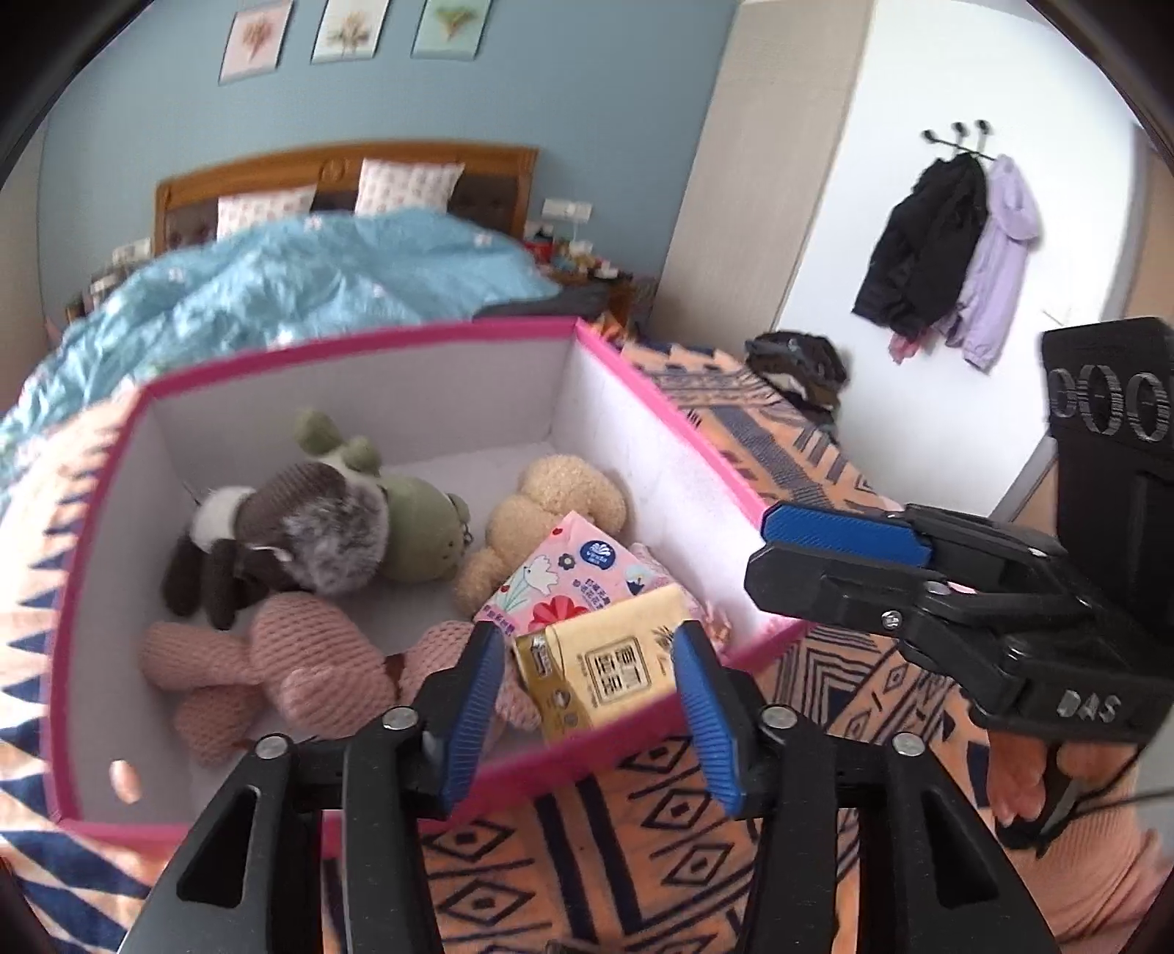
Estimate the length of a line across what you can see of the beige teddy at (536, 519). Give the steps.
Physical span ≈ 9.2 cm
Opposite edges: (466, 559), (609, 479)
Span in pixels = √((609 − 466)² + (559 − 479)²) = 164 px
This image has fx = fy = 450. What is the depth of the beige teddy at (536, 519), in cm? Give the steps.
Distance from the camera = focal length × physical span ÷ span in pixels = 450 × 9.2 ÷ 164 = 25.2 cm
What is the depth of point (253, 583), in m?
0.153
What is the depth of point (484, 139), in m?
1.391
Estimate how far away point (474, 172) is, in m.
1.428
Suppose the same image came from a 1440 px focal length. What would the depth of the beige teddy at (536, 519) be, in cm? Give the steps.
Distance from the camera = focal length × physical span ÷ span in pixels = 1440 × 9.2 ÷ 164 = 80.8 cm
